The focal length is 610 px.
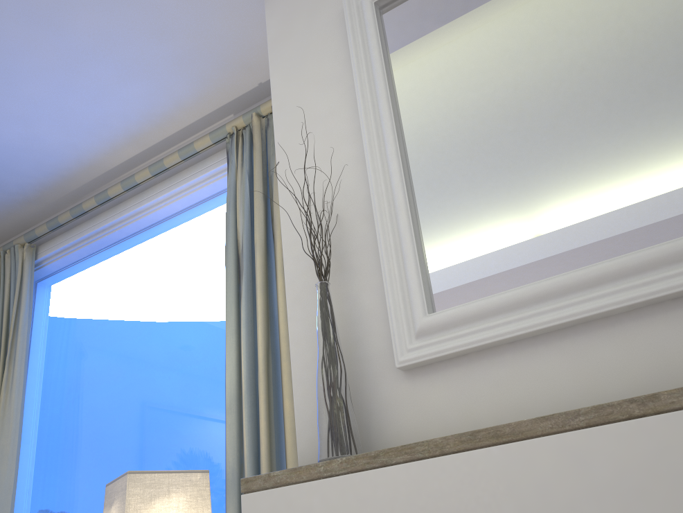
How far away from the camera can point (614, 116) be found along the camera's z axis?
3.49ft

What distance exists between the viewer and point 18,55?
193 centimetres

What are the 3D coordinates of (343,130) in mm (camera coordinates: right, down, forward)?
(4, -284, 1409)

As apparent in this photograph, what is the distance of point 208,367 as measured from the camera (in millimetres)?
2018

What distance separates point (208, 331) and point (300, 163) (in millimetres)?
861

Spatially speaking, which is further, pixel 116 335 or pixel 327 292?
pixel 116 335

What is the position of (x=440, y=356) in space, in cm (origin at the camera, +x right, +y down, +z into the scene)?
(17, 17, 106)

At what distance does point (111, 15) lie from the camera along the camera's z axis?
6.03 ft

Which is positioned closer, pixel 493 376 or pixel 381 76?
pixel 493 376

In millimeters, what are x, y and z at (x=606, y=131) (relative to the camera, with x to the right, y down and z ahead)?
(453, -213, 1063)

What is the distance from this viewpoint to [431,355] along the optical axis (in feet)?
3.50

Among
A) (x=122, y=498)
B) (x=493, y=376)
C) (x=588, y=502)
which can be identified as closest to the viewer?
(x=588, y=502)

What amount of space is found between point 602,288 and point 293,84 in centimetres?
93

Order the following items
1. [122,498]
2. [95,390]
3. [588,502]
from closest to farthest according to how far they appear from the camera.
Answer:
[588,502] → [122,498] → [95,390]

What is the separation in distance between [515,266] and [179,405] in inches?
53.9

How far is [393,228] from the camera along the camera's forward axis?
121 cm

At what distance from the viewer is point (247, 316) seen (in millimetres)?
1779

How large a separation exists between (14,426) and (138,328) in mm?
618

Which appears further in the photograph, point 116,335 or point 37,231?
point 37,231

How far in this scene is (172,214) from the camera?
7.86 ft

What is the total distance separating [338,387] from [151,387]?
125 centimetres

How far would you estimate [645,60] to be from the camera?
1070 millimetres

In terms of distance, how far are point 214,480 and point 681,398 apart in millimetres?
1436
